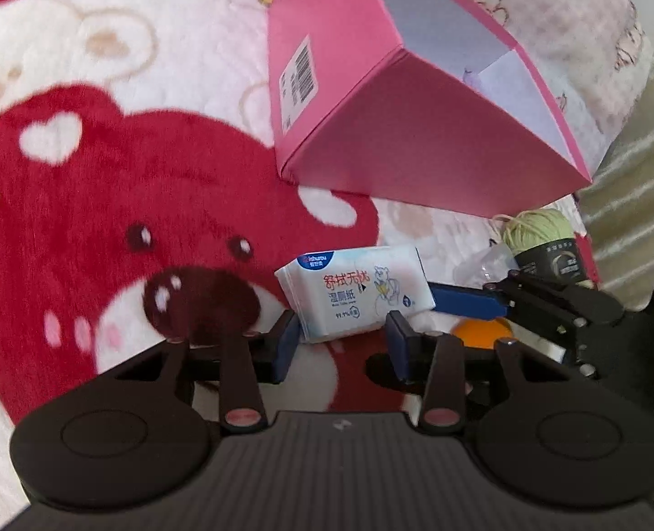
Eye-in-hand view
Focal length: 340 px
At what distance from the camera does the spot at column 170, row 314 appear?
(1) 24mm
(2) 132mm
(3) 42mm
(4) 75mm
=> (2)
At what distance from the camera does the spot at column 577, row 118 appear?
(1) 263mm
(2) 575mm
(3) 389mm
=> (3)
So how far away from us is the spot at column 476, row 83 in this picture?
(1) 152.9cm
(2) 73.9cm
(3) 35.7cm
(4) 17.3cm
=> (3)
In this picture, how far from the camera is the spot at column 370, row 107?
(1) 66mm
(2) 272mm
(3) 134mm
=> (3)
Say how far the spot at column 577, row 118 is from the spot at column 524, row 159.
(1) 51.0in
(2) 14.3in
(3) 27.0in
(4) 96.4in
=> (2)
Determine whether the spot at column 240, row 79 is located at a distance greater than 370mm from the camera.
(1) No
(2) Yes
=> (1)
